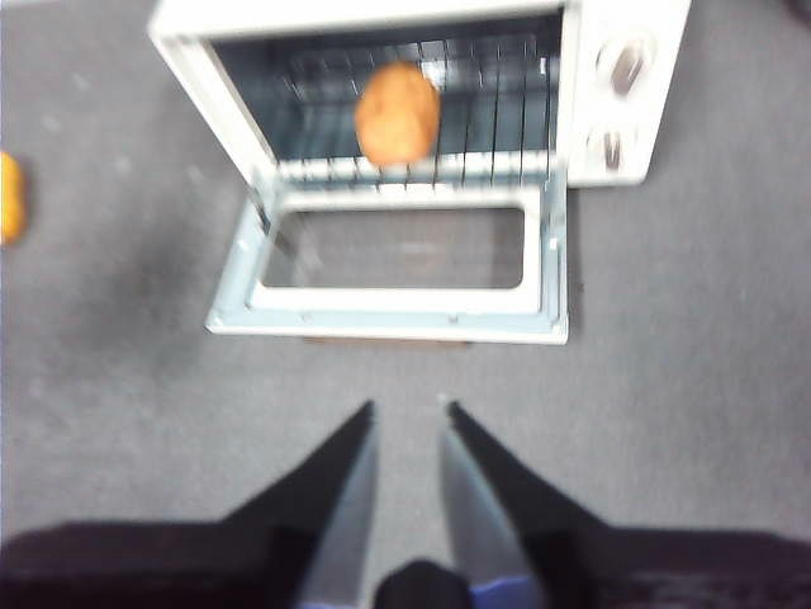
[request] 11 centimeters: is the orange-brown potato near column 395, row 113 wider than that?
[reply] no
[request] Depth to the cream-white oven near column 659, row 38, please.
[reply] The depth at the cream-white oven near column 659, row 38 is 36.9 centimeters.
